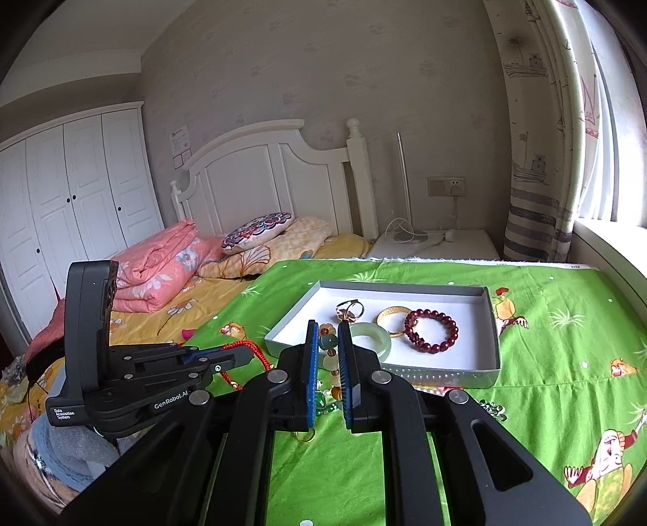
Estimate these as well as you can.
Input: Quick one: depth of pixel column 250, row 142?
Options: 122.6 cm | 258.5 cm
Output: 122.6 cm
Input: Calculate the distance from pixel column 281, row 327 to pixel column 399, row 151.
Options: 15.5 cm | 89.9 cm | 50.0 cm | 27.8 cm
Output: 89.9 cm
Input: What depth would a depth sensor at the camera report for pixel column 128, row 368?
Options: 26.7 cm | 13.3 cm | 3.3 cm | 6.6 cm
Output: 13.3 cm
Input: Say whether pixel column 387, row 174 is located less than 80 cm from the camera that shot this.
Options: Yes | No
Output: No
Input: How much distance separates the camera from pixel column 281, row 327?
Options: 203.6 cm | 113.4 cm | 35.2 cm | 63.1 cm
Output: 35.2 cm
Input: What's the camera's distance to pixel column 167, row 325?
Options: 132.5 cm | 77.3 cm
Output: 77.3 cm
